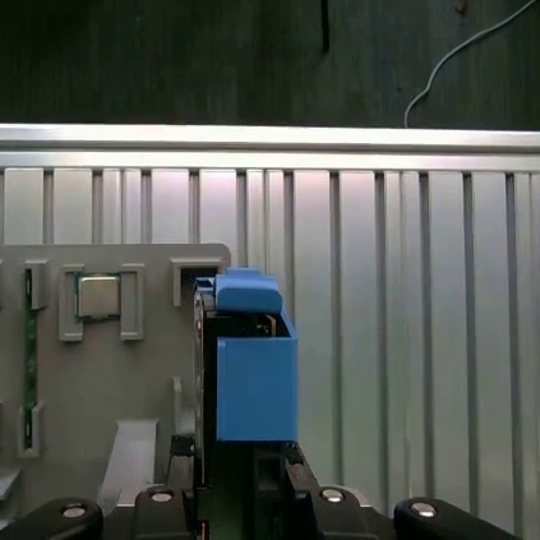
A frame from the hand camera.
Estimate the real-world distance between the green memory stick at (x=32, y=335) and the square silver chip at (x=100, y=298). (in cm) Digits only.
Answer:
5.9
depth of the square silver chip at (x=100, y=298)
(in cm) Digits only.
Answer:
39.2
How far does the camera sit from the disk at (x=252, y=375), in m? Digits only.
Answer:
0.123
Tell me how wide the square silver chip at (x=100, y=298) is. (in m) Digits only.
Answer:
0.031
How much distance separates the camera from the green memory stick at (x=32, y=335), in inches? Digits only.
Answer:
15.2
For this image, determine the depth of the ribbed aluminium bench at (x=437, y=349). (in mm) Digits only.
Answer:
428
